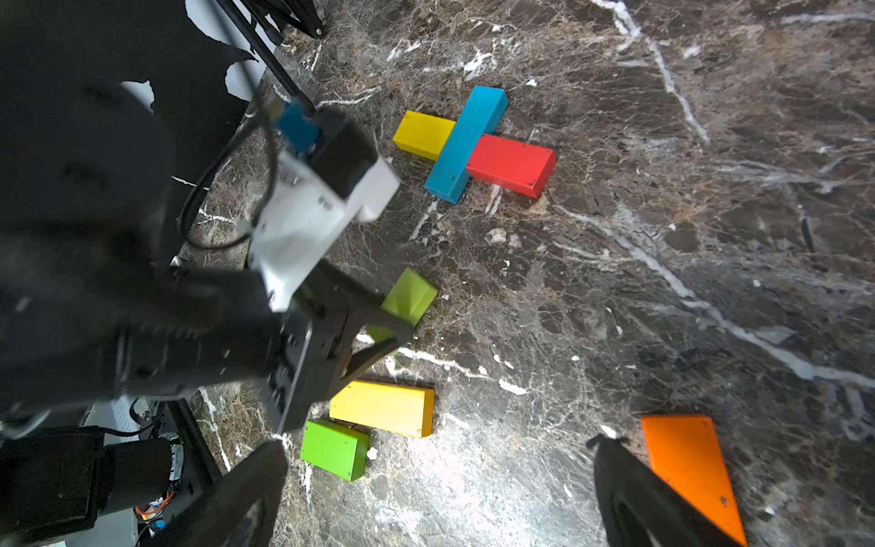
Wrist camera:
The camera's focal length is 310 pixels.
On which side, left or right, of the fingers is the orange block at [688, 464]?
Right, as far as I can tell.

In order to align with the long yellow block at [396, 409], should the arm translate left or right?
It's left for the long yellow block at [396, 409].

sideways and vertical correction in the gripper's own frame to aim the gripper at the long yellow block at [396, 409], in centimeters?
It's 2.8 cm to the left and 9.2 cm down in the gripper's frame.

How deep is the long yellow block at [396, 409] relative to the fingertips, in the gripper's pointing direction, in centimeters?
That'd be 10.0 cm.

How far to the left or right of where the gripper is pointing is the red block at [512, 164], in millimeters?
56 mm to the right, more or less.

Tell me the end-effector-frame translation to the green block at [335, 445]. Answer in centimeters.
The hand-frame displacement from the fingertips to the green block at [335, 445] is 8.0 cm to the left, 13.2 cm down and 10.2 cm forward.

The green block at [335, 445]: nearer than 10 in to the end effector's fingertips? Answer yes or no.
yes

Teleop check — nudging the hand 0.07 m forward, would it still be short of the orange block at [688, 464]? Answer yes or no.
no

